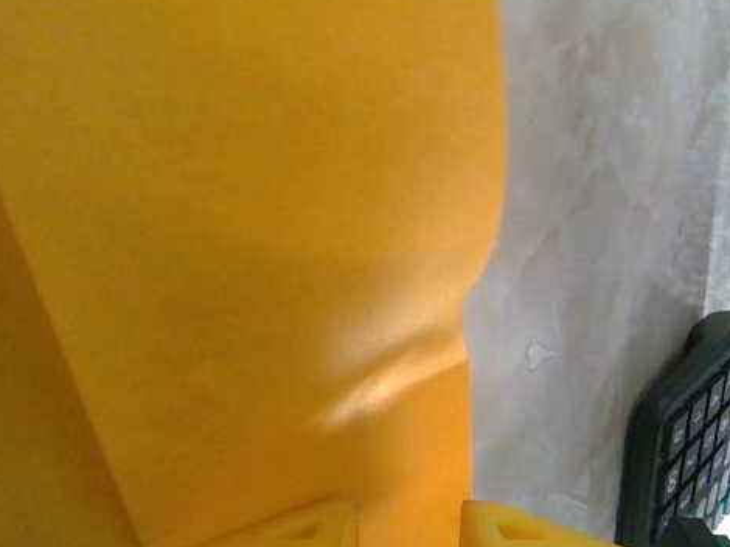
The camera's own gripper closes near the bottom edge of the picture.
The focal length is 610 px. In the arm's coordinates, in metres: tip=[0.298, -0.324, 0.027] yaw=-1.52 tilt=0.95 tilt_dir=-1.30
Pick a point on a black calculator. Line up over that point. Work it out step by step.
Black calculator: at (681, 429)
Going straight down, the gripper lands at: (370, 512)
Offset right in the picture ≈ 0.165 m
Offset up in the picture ≈ -0.048 m (measured parallel to the ground, though from here the point appears above the landing spot)
Picture right, in the arm's axes = (cos(yaw), sin(yaw)) = (cos(-1.52), sin(-1.52)) = (0.051, -0.999)
Picture up, in the arm's axes = (-sin(yaw), cos(yaw)) = (0.999, 0.051)
Move = offset right × picture right + offset up × picture up = 0.165 × (0.051, -0.999) + (-0.048) × (0.999, 0.051) = (-0.040, -0.167) m
New position = tip + move = (0.298, -0.324) + (-0.040, -0.167) = (0.258, -0.491) m
Length of the move = √((-0.040)² + (-0.167)²) = 0.172 m
Lined up already (within 0.02 m)? 0.172 ≥ 0.02, so no
